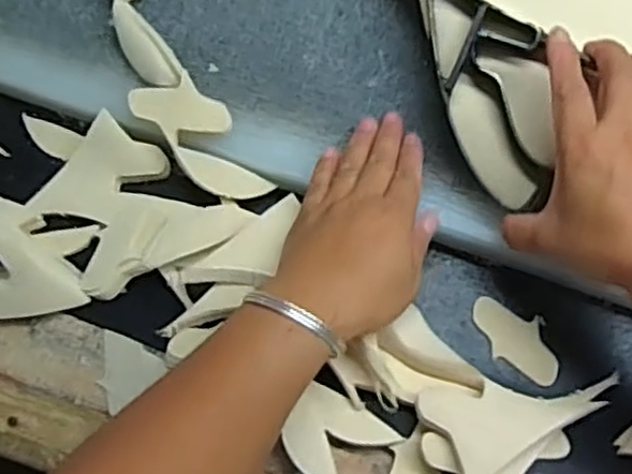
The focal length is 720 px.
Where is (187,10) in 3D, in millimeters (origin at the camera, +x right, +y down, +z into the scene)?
(-97, -172, 551)

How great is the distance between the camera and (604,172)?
390mm

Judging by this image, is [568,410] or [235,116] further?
[235,116]

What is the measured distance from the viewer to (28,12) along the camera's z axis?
0.558 metres

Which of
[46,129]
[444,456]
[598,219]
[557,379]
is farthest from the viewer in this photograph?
[46,129]

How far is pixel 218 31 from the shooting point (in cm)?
54.5

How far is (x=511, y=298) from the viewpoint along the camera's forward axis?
1.653 feet

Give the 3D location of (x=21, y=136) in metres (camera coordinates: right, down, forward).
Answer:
(-0.226, -0.077, 0.565)

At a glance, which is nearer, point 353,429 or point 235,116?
point 353,429

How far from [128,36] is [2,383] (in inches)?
9.98

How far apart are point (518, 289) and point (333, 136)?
0.170 meters

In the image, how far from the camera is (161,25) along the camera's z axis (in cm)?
54.7

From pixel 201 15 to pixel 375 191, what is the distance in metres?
0.207

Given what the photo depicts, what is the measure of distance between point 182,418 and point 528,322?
0.832 feet

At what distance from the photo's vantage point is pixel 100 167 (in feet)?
1.728

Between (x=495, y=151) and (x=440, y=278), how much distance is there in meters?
0.098

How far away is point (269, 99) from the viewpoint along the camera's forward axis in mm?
525

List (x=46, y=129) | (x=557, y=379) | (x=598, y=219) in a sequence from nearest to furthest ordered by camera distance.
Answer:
(x=598, y=219), (x=557, y=379), (x=46, y=129)

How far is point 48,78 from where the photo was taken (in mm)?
534

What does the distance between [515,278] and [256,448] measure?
0.233m

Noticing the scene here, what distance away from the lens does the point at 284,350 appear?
1.244ft

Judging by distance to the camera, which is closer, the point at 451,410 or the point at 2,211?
the point at 451,410

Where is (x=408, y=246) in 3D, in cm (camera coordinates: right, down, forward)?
(5.6, 0.6, 43.8)
